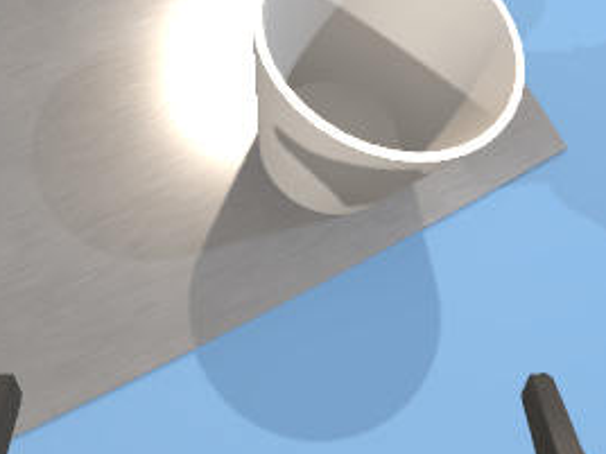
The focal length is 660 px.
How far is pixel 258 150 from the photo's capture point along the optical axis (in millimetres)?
262

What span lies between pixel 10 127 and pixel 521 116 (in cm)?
22.6

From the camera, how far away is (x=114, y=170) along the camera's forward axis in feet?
0.811

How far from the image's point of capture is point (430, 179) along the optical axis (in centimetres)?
27.3

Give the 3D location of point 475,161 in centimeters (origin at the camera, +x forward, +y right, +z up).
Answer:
(28.0, 7.6, 2.9)

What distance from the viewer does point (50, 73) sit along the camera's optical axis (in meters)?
0.254

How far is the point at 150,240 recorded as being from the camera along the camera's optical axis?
24.2 cm

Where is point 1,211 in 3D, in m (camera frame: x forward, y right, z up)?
(0.233, -0.116, 0.006)

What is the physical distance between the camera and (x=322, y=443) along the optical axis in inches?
9.18

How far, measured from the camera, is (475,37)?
0.216m

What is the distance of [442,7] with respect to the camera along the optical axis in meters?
0.222
